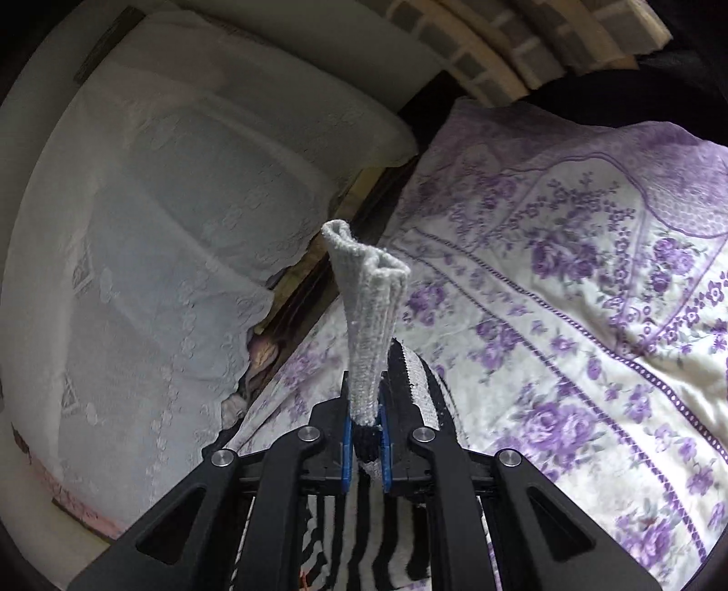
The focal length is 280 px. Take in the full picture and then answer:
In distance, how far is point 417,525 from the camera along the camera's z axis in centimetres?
14.3

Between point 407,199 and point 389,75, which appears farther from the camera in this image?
point 389,75

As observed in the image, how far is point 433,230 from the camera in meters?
0.283

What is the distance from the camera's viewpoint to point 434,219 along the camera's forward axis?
28.3cm

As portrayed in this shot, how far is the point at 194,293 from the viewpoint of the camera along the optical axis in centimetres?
48.8

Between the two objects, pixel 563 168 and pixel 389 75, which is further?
pixel 389 75

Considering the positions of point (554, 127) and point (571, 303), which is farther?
point (554, 127)

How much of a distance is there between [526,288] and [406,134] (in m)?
0.452

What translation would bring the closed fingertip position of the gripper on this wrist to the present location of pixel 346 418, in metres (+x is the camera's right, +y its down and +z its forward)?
(-0.007, -0.001, -0.042)

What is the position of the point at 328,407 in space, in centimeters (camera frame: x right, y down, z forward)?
(-1.3, 3.4, 9.2)

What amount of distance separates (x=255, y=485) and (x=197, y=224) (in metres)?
0.532

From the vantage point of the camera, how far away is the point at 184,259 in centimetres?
46.0

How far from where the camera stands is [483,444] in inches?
6.11

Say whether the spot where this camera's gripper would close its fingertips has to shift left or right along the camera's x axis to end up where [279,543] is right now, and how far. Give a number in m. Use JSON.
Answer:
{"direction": "left", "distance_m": 0.018}

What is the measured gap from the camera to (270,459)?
64mm

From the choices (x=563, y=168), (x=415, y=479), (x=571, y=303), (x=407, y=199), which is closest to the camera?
(x=415, y=479)

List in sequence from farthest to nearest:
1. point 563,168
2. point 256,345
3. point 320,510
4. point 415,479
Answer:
point 256,345, point 320,510, point 563,168, point 415,479

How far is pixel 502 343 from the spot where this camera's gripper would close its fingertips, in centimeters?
11.7

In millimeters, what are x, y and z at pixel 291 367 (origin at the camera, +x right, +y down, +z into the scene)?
(-102, 79, 369)

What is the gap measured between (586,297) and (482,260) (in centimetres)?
11.7

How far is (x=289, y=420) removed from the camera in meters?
0.354

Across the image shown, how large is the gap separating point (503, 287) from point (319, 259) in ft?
1.286

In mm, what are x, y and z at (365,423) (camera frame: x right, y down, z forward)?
(0, 39, 90)

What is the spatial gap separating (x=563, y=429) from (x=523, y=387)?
0.043 meters

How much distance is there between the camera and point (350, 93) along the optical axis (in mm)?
454

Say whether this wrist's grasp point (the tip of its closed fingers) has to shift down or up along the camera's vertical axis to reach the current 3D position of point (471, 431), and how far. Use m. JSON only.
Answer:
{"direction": "down", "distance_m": 0.047}

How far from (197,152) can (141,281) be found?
299 mm
